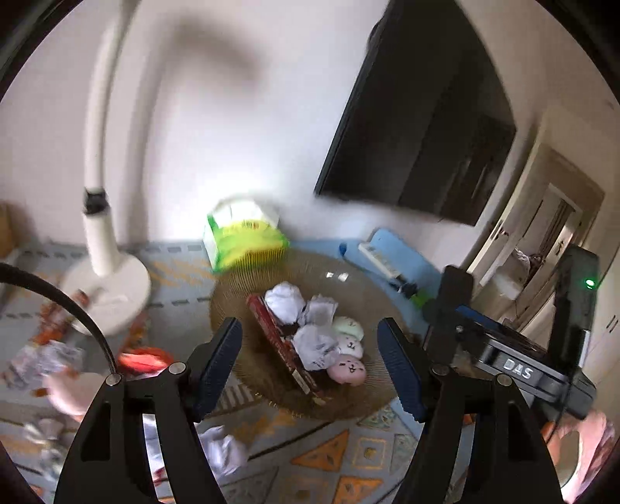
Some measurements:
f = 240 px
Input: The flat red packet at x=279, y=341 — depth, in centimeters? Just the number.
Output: 27.2
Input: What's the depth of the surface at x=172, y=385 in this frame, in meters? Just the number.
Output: 0.062
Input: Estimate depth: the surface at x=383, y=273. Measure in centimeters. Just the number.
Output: 54.0
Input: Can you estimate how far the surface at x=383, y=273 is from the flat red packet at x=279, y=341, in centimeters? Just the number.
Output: 34.8
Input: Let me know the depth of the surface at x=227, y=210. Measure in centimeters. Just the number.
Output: 35.2
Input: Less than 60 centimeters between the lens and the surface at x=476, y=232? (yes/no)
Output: No
